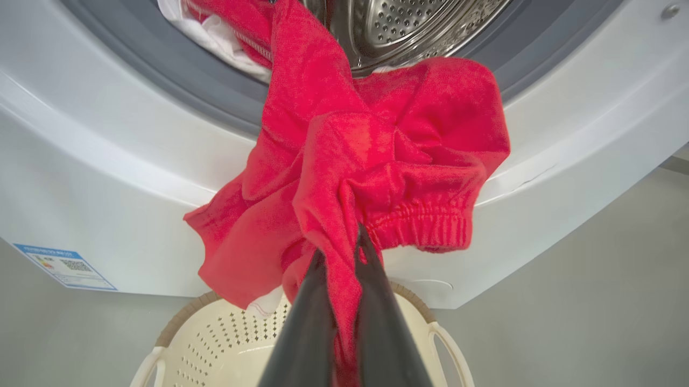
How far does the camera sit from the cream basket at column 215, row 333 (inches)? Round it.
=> 12 inches
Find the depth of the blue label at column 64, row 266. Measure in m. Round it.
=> 0.29 meters
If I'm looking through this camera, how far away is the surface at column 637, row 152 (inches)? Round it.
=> 7 inches
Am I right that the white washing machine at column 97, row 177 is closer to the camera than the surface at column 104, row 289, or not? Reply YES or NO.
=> YES
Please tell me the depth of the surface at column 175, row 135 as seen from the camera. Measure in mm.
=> 177 millimeters
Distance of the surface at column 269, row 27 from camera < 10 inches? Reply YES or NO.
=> YES
